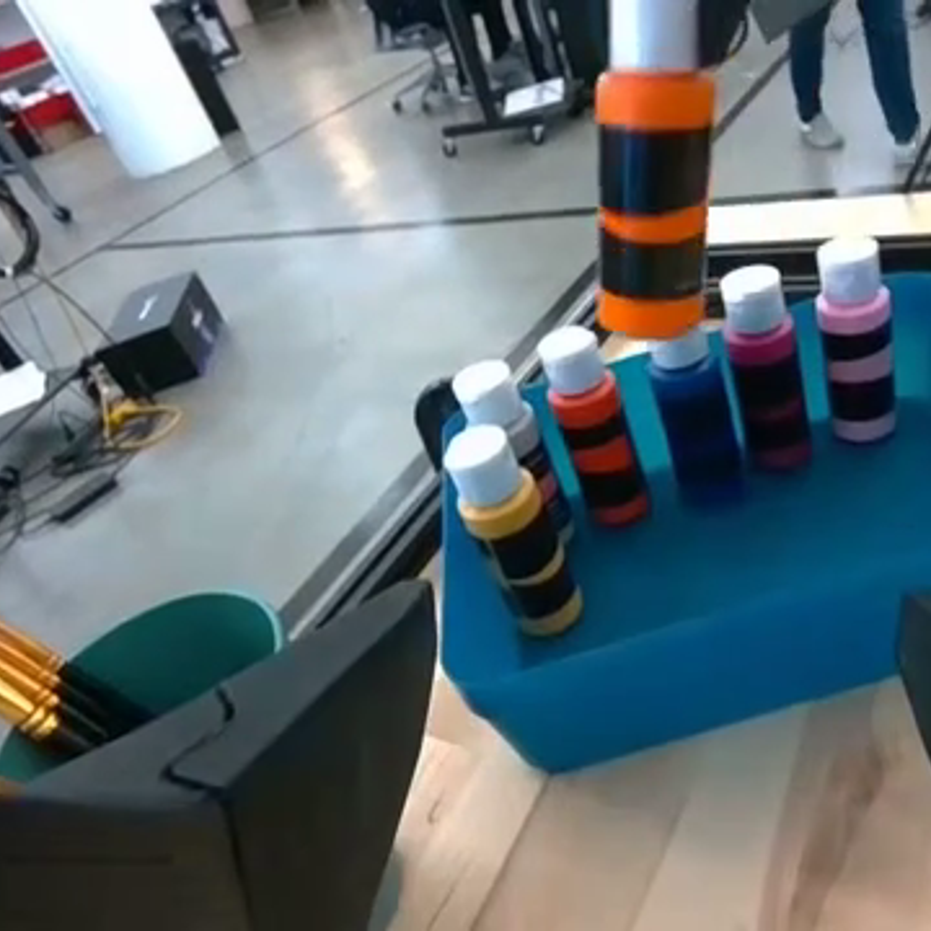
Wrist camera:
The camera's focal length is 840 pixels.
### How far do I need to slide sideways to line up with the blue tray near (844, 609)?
Something like 0.075 meters right.

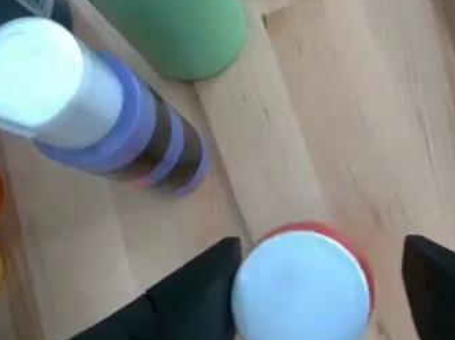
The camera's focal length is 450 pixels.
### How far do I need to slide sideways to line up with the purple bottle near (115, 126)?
Something like 0.056 meters left.

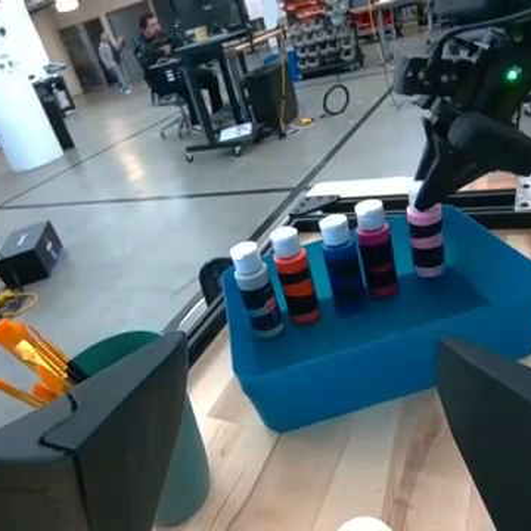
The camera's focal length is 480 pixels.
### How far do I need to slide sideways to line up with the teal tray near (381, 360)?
Something like 0.073 meters right.

